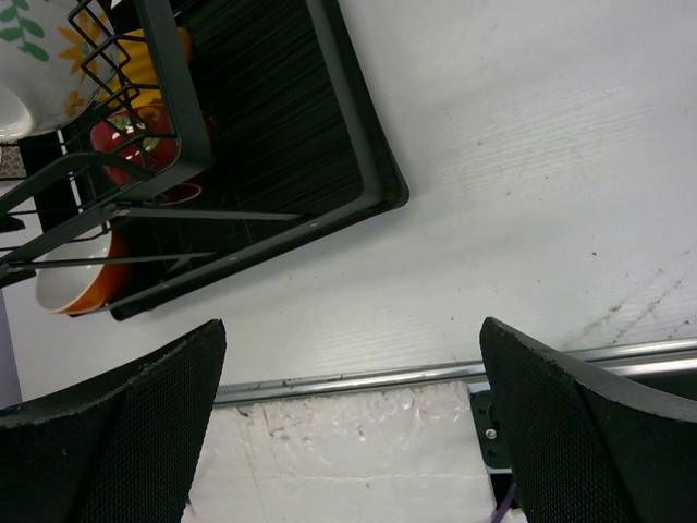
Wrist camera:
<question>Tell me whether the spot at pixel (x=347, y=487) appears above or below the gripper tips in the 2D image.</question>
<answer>The spot at pixel (x=347, y=487) appears below the gripper tips in the 2D image.</answer>
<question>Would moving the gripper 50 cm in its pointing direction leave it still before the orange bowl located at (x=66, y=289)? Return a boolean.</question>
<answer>false</answer>
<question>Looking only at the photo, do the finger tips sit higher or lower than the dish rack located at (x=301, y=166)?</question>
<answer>The finger tips are lower in the photo.</answer>
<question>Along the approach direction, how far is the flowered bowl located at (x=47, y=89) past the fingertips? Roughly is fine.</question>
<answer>Estimated 11 cm.</answer>
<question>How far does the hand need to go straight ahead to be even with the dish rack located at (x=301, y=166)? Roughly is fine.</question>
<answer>28 cm along the approach axis.</answer>
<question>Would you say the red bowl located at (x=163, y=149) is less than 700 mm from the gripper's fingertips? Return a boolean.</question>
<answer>true</answer>
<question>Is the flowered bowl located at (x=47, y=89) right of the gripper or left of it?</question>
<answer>From what I can see, left.</answer>
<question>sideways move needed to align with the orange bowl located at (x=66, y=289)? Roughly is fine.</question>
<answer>Something like 32 cm left.</answer>
